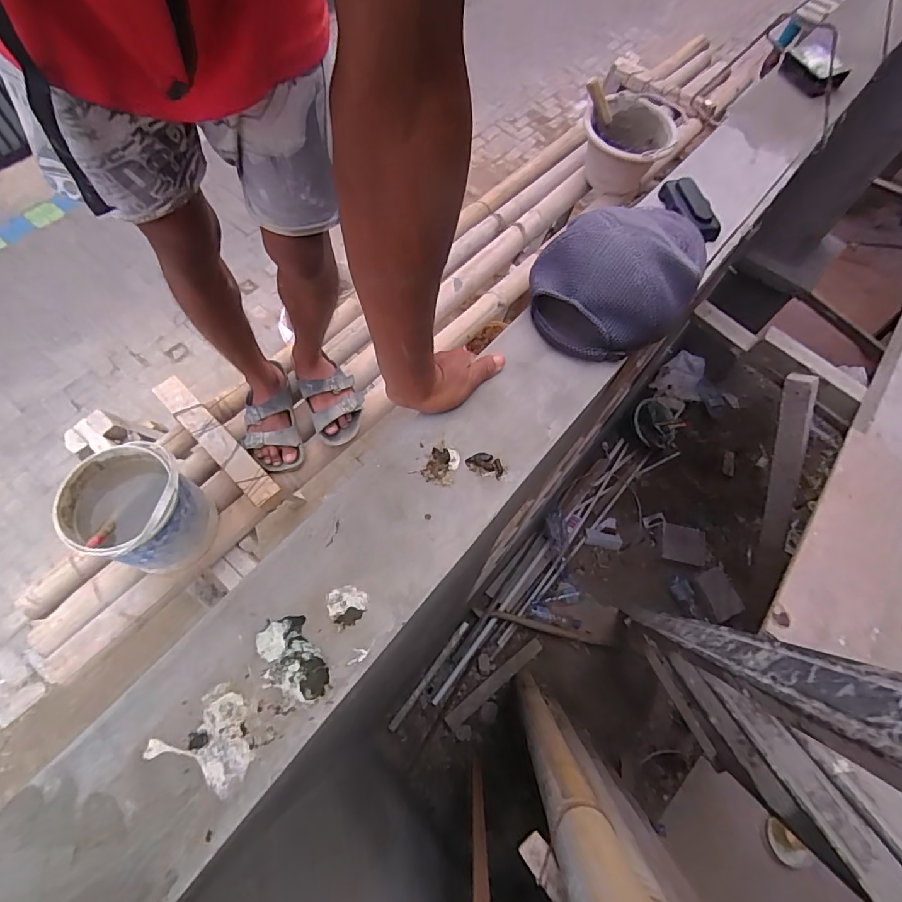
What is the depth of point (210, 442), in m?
0.981
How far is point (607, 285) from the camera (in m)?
0.480
